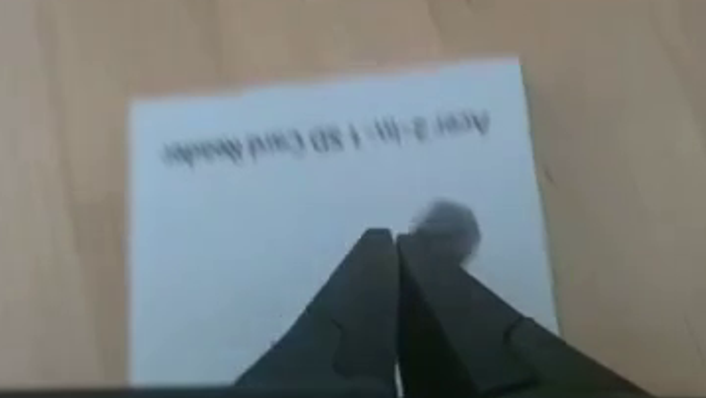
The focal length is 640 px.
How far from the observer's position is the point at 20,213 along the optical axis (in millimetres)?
151

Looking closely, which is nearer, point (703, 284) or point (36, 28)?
point (703, 284)

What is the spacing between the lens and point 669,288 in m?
0.14

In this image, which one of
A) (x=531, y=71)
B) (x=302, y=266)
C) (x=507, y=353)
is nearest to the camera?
(x=507, y=353)

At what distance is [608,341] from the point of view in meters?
0.13

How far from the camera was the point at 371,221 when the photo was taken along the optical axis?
0.12 meters

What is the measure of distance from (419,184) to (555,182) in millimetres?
39

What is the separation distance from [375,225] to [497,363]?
53mm

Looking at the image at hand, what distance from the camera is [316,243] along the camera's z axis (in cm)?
11.7

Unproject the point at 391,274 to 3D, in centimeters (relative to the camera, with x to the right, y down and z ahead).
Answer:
(0.5, 1.0, 8.7)

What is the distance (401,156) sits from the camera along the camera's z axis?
11.8 cm

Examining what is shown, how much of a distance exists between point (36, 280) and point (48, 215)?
1.5 cm

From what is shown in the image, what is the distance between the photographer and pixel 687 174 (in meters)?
0.14

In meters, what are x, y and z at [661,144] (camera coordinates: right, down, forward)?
(0.067, -0.012, 0.139)

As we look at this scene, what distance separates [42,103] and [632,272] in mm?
141

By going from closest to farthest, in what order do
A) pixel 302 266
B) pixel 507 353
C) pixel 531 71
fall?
pixel 507 353, pixel 302 266, pixel 531 71

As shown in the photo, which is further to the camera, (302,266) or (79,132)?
(79,132)

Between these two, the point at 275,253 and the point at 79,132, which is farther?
the point at 79,132

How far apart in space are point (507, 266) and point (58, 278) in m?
0.10

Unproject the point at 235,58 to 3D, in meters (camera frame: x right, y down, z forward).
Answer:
(-0.028, -0.034, 0.152)

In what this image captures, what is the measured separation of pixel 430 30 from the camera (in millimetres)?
149

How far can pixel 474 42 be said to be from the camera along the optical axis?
147 millimetres

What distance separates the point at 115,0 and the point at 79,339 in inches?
3.24
